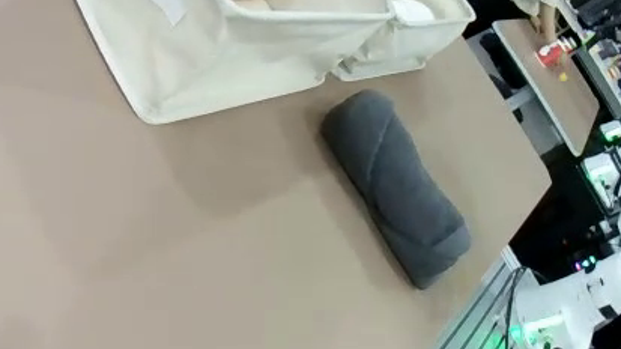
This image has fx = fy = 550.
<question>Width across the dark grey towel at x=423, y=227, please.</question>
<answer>Looks like 2.8 in.</answer>
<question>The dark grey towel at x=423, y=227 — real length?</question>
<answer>About 8.2 in.</answer>
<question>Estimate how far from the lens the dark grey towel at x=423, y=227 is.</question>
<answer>The camera is 22.1 in from the dark grey towel at x=423, y=227.</answer>
